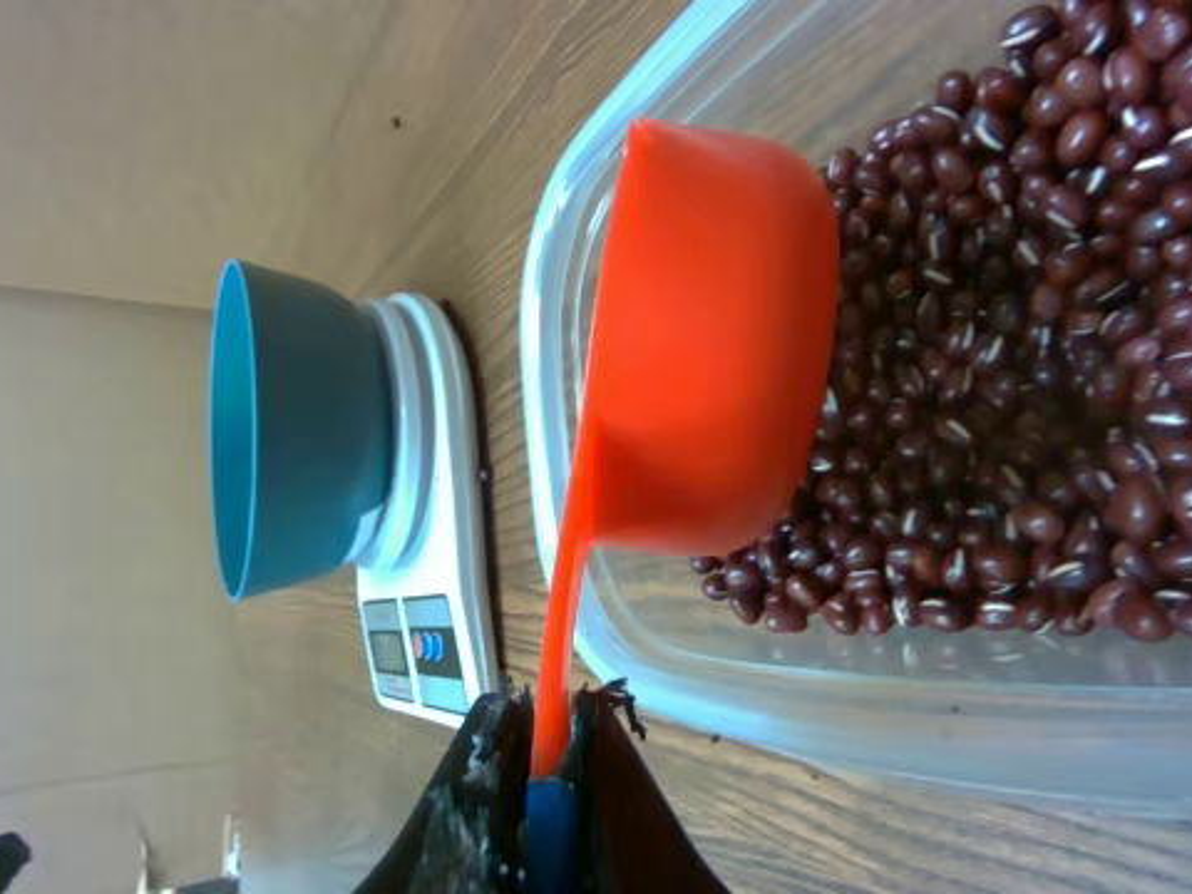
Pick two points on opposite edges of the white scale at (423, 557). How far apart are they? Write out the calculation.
Real size ≈ 21.2 cm
Edges: (400, 294), (434, 719)
Apparent size = √((434 − 400)² + (719 − 294)²) = 426 px
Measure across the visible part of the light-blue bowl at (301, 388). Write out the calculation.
Real size ≈ 13.6 cm
Edges: (300, 279), (300, 579)
Apparent size = 579 − 279 = 300 px
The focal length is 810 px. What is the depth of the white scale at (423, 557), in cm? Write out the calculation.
Depth = focal length × real size ÷ apparent size = 810 × 21.2 ÷ 426 = 40.3 cm
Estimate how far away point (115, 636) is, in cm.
103.8
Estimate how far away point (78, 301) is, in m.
1.026
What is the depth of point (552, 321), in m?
0.178
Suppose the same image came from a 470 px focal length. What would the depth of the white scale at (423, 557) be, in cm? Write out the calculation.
Depth = focal length × real size ÷ apparent size = 470 × 21.2 ÷ 426 = 23.4 cm
